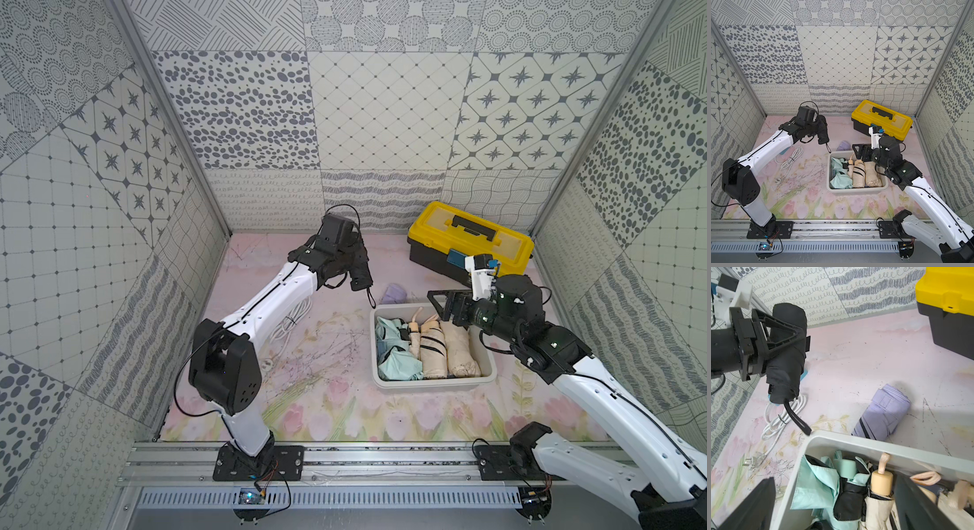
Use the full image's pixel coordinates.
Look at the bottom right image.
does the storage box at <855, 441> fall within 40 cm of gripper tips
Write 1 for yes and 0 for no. 1
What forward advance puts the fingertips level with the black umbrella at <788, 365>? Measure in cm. 19.2 cm
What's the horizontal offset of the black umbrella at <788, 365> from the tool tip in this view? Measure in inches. Left by 2.8 in
